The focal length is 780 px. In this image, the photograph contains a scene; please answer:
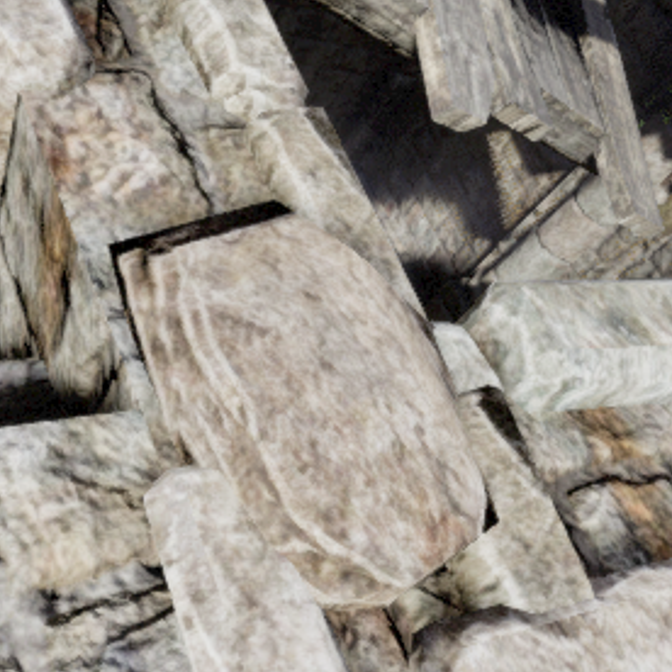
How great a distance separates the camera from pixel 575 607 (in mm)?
1221

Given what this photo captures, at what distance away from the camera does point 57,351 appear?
1.42 m

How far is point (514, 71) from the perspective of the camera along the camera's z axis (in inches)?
225

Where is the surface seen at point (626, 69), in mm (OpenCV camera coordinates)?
(3507, -3182, 11334)

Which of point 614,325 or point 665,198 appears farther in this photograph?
point 665,198

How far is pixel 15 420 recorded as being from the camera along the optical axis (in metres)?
1.38

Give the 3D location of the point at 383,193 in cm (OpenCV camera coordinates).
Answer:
(72, -239, 1492)

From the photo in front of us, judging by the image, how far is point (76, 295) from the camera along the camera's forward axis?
133cm

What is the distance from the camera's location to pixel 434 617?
118cm

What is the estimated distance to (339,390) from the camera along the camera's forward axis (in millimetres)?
1173

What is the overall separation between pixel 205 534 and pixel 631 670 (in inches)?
26.8

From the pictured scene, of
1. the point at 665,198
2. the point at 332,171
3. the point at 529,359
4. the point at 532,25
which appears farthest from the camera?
the point at 665,198

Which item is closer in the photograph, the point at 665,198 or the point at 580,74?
the point at 580,74

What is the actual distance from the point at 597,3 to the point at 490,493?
7.19 meters

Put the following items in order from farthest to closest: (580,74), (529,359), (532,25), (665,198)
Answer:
1. (665,198)
2. (580,74)
3. (532,25)
4. (529,359)

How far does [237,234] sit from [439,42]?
4.00 m

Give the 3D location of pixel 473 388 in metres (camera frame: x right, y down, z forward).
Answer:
(0.23, 0.10, 1.43)

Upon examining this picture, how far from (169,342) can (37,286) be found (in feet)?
1.52

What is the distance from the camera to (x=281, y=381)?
3.72 ft

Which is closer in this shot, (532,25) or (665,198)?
(532,25)

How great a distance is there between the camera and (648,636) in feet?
4.08

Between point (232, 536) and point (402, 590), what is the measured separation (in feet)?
0.83

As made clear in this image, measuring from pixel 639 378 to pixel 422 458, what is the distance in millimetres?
670
